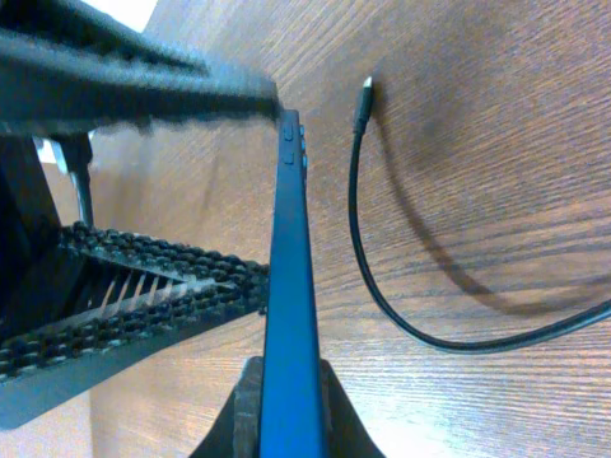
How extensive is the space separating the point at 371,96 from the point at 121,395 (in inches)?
23.19

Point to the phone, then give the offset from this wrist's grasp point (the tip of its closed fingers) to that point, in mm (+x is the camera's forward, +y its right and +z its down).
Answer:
(292, 255), offset (0, -1, -29)

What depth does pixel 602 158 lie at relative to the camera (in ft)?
0.470

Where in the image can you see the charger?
(368, 88)

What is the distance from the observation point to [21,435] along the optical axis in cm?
69.0

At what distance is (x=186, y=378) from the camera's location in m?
0.418

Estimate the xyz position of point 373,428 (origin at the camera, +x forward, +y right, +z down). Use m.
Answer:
(0.223, 0.037, 0.108)

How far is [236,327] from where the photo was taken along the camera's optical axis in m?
0.340

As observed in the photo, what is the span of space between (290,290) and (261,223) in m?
0.228

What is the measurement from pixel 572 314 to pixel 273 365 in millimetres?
128

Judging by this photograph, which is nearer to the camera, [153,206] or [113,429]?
[153,206]

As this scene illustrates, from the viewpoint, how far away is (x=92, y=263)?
135 millimetres

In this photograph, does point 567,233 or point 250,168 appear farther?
point 250,168

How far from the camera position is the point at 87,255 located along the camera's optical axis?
133mm

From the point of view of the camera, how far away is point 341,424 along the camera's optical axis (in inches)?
2.52

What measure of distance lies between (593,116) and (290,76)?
0.630ft

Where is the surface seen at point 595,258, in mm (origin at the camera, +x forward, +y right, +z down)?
(145, 101, 10)

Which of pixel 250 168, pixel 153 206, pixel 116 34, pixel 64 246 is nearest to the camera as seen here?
pixel 116 34

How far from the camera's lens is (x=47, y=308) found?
116 mm
